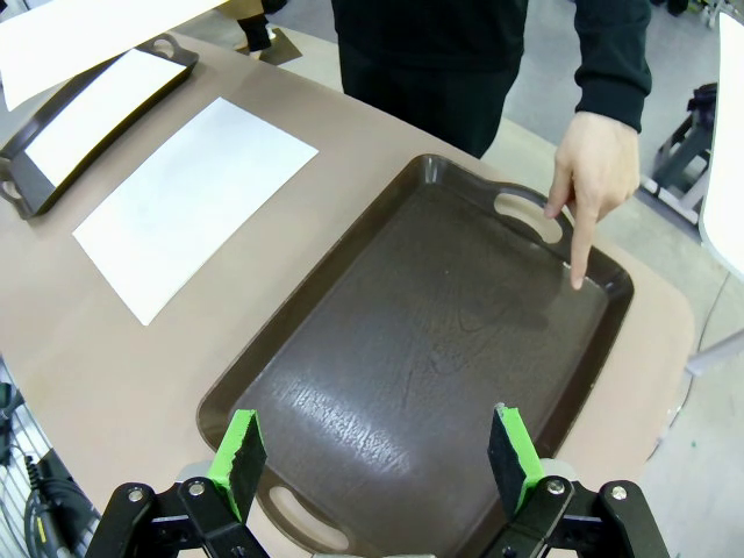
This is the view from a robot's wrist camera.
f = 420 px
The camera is 39 centimetres above the work surface.
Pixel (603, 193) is 12 centimetres above the work surface.
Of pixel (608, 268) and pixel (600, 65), pixel (608, 268) is lower.
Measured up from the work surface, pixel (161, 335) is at 0 centimetres.
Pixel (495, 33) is 7 centimetres above the work surface.
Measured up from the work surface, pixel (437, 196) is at 0 centimetres.
